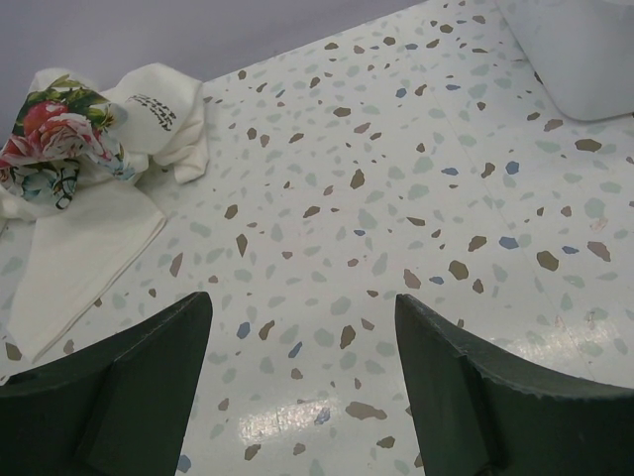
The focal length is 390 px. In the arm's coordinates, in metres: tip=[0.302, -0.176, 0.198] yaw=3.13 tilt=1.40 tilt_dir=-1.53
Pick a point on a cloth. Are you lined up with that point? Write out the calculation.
Cloth: at (77, 151)
Where the gripper would land, going straight down: (369, 391)
Offset right in the picture: about -0.262 m
Offset up in the picture: about 0.218 m
Picture right, in the arm's axes = (cos(yaw), sin(yaw)) = (cos(3.13), sin(3.13)) = (-1.000, 0.012)
Picture up, in the arm's axes = (-sin(yaw), cos(yaw)) = (-0.012, -1.000)
Move = offset right * picture right + offset up * picture up = -0.262 * (-1.000, 0.012) + 0.218 * (-0.012, -1.000) = (0.259, -0.221) m
New position = tip + move = (0.302, -0.176) + (0.259, -0.221) = (0.561, -0.397) m
Distance to move = sqrt(0.259^2 + (-0.221)^2) = 0.340 m
Lined up (within 0.02 m)? 0.340 >= 0.02, so no
